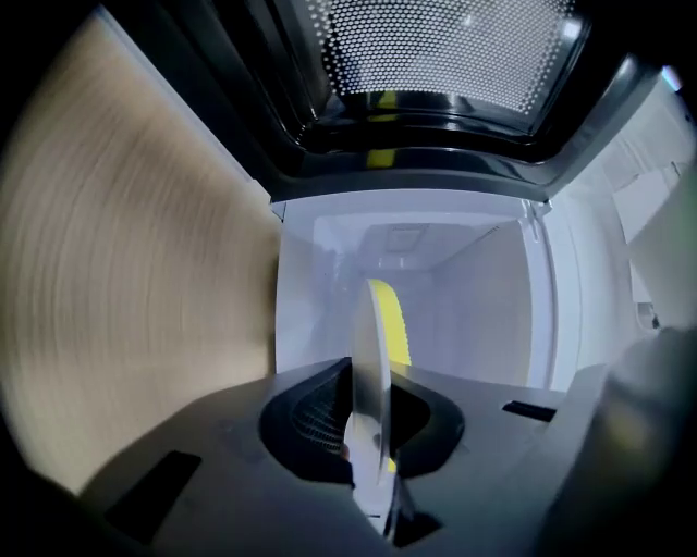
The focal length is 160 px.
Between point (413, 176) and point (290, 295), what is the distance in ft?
0.367

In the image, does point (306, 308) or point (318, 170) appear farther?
point (306, 308)

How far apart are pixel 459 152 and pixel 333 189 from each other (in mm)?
78

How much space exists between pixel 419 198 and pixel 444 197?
0.017m

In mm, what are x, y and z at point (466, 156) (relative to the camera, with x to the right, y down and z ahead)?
(64, -68, 67)

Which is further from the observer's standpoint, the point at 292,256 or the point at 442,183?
the point at 292,256

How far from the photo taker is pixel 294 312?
4.44 inches

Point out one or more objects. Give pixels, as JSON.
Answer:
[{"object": "yellow corn", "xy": [391, 325]}, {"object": "white plate", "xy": [368, 381]}]

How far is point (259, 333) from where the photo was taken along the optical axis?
110 mm

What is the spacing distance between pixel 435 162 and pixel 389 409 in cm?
13.3

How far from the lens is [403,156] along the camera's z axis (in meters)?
0.076

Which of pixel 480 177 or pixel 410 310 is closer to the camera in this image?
pixel 480 177

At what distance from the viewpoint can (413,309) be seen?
0.973 feet

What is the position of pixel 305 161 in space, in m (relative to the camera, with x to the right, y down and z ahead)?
(-0.026, -0.067, 0.081)

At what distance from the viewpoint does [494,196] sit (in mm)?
83

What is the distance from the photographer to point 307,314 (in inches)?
4.49

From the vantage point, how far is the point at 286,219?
0.388 feet

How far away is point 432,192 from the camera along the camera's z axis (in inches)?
3.58
